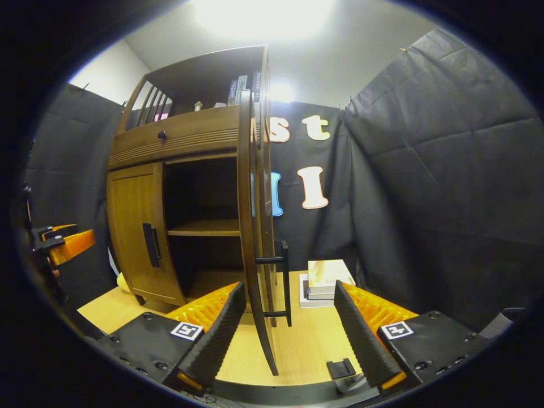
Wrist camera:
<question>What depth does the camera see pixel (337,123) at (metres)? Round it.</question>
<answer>1.21 metres</answer>
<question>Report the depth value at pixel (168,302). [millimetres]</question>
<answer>464 millimetres</answer>
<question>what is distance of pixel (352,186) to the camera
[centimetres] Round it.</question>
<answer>109 centimetres</answer>
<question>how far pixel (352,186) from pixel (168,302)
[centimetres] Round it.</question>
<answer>120 centimetres</answer>
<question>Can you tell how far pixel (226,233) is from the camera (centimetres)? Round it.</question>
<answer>44 centimetres</answer>
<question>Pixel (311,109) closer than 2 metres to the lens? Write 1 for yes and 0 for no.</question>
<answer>1</answer>
